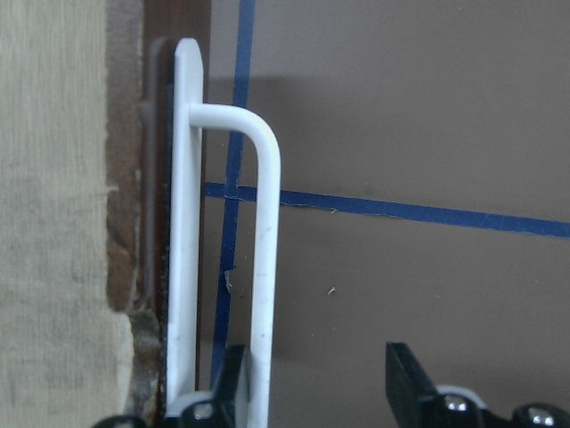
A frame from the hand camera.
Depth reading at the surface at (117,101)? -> 11.3cm
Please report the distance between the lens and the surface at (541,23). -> 24.3cm
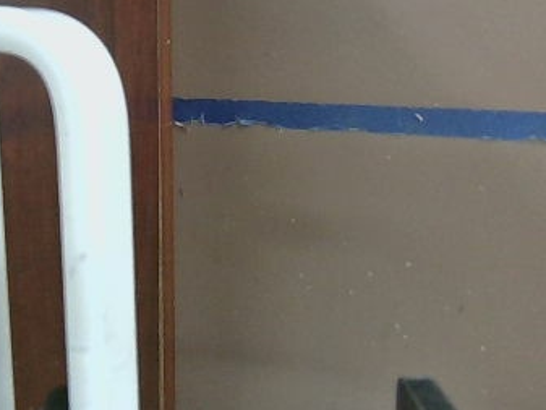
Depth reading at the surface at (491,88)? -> 25.4cm
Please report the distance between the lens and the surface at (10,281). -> 16.9cm
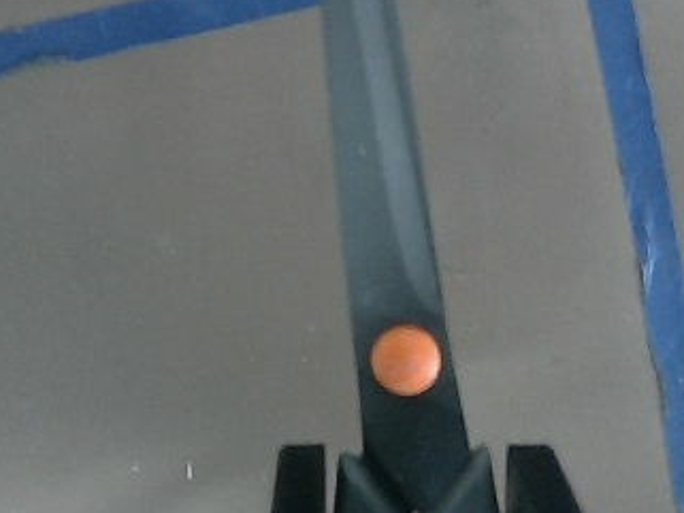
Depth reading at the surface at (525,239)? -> 23.7cm
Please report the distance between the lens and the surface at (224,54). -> 22.8cm
